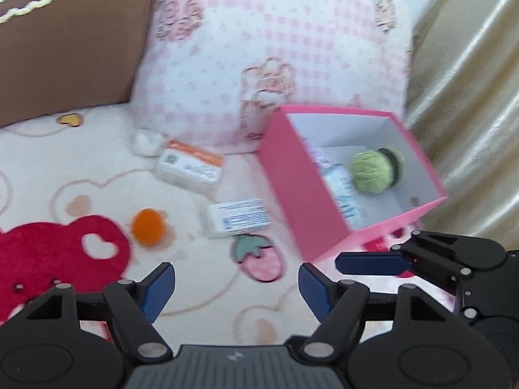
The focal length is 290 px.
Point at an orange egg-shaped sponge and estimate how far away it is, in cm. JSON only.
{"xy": [147, 226], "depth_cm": 30.8}
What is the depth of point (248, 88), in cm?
39.3
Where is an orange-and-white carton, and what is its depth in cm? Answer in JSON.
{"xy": [191, 167], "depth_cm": 36.9}
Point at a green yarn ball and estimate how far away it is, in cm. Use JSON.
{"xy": [372, 173], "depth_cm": 44.6}
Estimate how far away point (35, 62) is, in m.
0.273
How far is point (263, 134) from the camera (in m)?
0.447
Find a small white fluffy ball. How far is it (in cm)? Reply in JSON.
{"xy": [146, 142], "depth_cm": 37.8}
